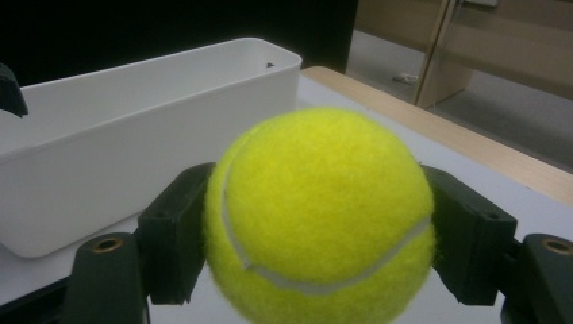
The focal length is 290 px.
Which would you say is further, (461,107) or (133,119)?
(461,107)

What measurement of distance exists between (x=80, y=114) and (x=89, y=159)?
0.088 m

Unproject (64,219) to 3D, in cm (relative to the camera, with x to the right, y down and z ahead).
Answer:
(-16.2, 4.2, 21.3)

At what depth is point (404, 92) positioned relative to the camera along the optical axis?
6.336ft

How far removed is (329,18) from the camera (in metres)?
1.222

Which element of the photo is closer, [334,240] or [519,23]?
[334,240]

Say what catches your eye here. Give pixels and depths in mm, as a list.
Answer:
- ball (323, 216): 62 mm

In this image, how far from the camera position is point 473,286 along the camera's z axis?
0.070 metres

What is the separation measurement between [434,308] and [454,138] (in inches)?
10.58

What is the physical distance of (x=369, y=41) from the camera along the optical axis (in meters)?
2.700

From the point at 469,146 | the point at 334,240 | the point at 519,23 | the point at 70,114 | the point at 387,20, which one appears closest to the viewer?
the point at 334,240

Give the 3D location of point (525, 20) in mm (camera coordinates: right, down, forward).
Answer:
(1002, -591, 1224)

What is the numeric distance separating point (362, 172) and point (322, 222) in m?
0.014

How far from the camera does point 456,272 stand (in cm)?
7.3

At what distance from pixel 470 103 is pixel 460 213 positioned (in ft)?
6.998

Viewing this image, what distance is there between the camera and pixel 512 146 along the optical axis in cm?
151.7

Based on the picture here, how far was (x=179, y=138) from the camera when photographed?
0.239 m

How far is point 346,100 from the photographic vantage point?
425 millimetres
